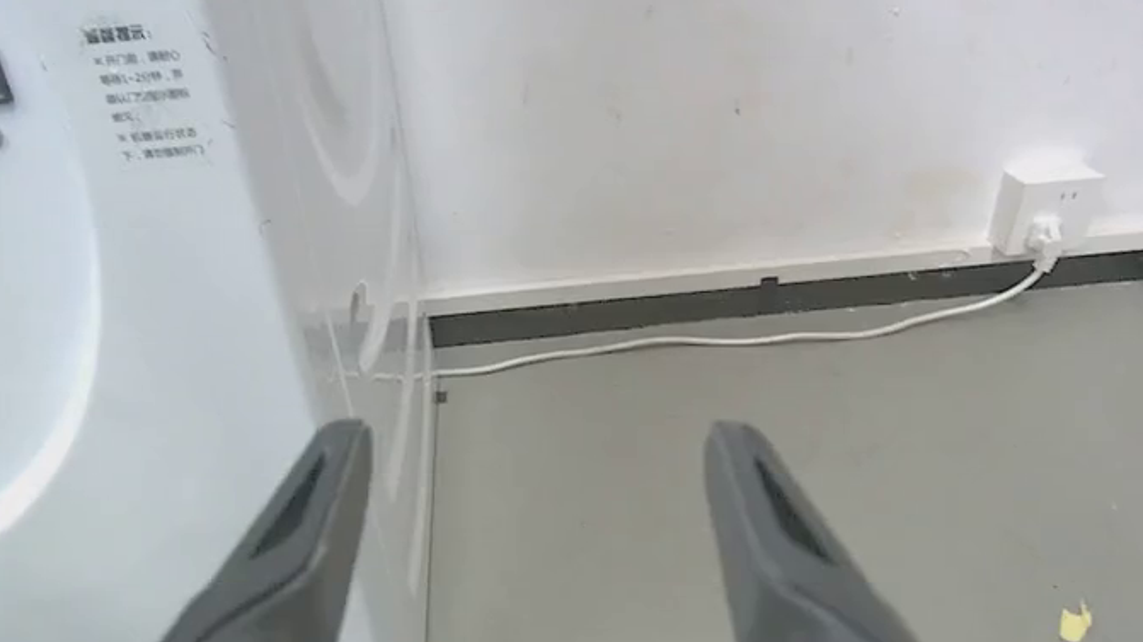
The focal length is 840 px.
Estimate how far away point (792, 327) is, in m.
0.953
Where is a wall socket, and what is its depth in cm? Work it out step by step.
Position in the image: (1048, 186)
Edges: (995, 207), (1097, 207)
Apparent size = 1097 - 995 = 102 px
Actual size: about 10.8 cm
Depth = focal length * actual size / apparent size = 840 * 10.8 / 102 = 88.9 cm
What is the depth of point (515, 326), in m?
0.977
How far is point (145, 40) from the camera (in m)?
0.276
